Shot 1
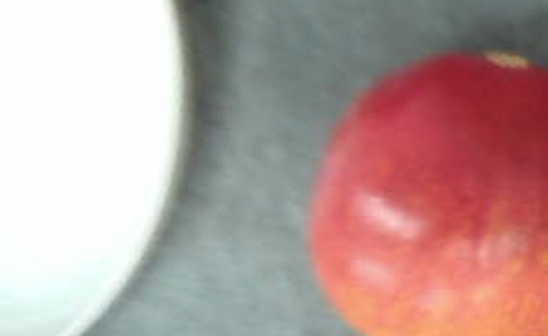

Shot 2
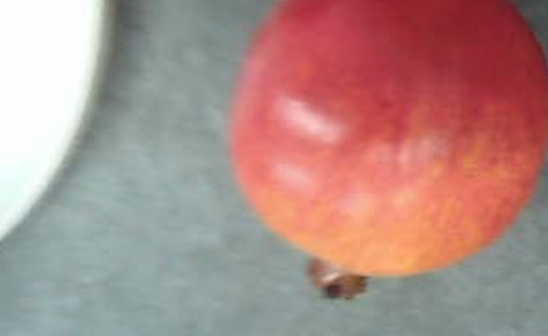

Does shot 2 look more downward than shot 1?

Yes.

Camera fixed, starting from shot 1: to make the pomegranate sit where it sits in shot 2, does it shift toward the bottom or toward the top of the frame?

Toward the top.

